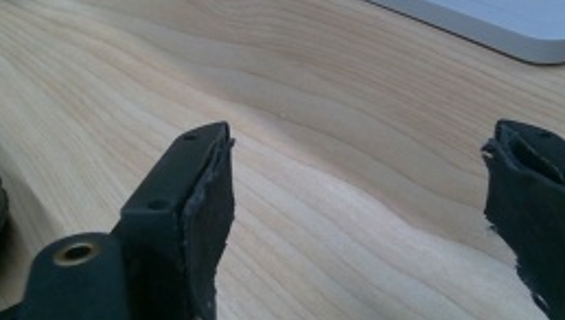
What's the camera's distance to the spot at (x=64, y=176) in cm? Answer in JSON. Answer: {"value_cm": 21.2}
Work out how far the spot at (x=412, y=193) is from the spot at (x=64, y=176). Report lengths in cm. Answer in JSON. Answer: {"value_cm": 14.6}
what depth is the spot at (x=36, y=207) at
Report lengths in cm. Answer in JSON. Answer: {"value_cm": 20.6}
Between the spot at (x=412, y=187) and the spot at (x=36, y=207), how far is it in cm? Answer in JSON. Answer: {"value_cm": 15.2}
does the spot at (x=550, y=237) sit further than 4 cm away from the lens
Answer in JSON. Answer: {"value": true}
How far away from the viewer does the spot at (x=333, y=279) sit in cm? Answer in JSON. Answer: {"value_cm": 15.7}
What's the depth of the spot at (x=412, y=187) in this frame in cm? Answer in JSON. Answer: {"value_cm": 16.6}
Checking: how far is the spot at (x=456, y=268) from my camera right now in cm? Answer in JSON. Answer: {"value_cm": 14.8}
